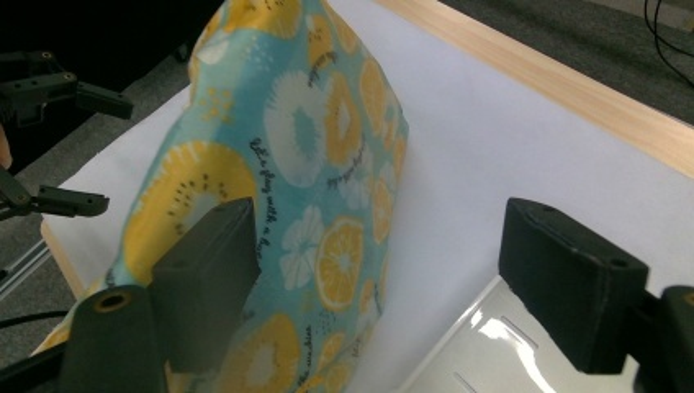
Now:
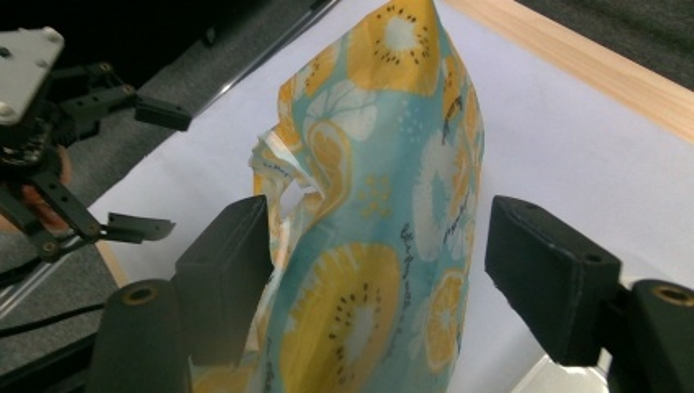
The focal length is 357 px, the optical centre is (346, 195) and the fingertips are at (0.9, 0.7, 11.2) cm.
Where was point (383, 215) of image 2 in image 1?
[224, 120]
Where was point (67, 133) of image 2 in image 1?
[4, 112]
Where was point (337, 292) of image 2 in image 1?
[178, 178]
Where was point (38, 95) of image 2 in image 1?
out of view
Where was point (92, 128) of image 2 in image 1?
[34, 114]
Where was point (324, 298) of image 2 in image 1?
[166, 183]
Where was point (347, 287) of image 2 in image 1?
[187, 175]
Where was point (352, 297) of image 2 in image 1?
[192, 183]
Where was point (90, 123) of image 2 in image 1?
[31, 107]
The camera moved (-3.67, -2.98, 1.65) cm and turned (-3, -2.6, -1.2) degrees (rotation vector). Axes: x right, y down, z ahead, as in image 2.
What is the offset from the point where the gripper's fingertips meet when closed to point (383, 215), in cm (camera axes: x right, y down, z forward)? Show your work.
Match in image 1: (224, 120)
Lens distortion: small
Corrected for the turn = (224, 120) rotated by (3, 2.6, 1.2) degrees = (242, 99)
Parallax in x = 242 - 383 = -141 px
Pixels from centre = 242 - 346 = -104 px
Depth = (focal length * move right - pixels from centre * move ahead) / parallax = (357 * (-3.67) - (-104) * 1.65) / (-141) = (-1310.19 - (-171.6)) / (-141) = -1138.59 / (-141) = 8.1 cm
Right of the camera = (x - centre x) * depth / focal length = (383 - 346) * 8.1 / 357 = 0.8 cm
Down from the camera = (y - centre y) * depth / focal length = (215 - 195) * 8.1 / 357 = 0.5 cm
Offset = (right, down, depth) - fingertips = (0.8, 0.5, 8.1) - (0.9, 0.7, 11.2) = (-0.1, -0.2, -3.1) cm
Between the fingers? maybe
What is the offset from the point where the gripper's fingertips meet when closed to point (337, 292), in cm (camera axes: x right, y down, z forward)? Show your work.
Match in image 1: (178, 178)
Lens distortion: small
Corrected for the turn = (178, 178) rotated by (3, 2.6, 1.2) degrees = (197, 156)
Parallax in x = 197 - 337 = -140 px
Pixels from centre = 197 - 346 = -149 px
Depth = (focal length * move right - pixels from centre * move ahead) / parallax = (357 * (-3.67) - (-149) * 1.65) / (-140) = (-1310.19 - (-245.85)) / (-140) = -1064.34 / (-140) = 7.6 cm
Right of the camera = (x - centre x) * depth / focal length = (337 - 346) * 7.6 / 357 = -0.2 cm
Down from the camera = (y - centre y) * depth / focal length = (292 - 195) * 7.6 / 357 = 2.1 cm
Offset = (right, down, depth) - fingertips = (-0.2, 2.1, 7.6) - (0.9, 0.7, 11.2) = (-1.1, 1.4, -3.6) cm
Between the fingers? maybe
